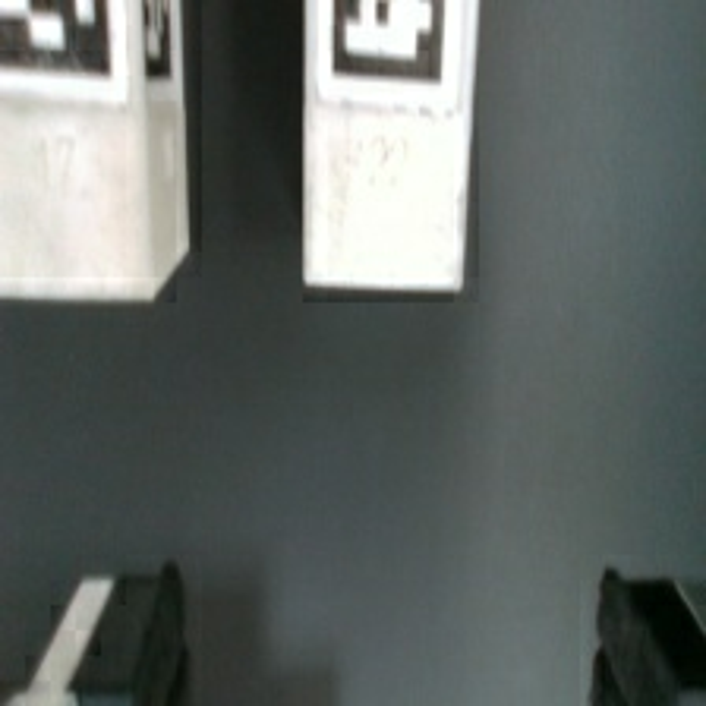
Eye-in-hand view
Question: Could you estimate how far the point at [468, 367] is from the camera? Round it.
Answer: 0.13 m.

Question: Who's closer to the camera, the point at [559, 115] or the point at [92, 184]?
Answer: The point at [92, 184].

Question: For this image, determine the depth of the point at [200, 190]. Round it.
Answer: 0.12 m.

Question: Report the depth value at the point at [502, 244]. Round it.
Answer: 0.13 m.

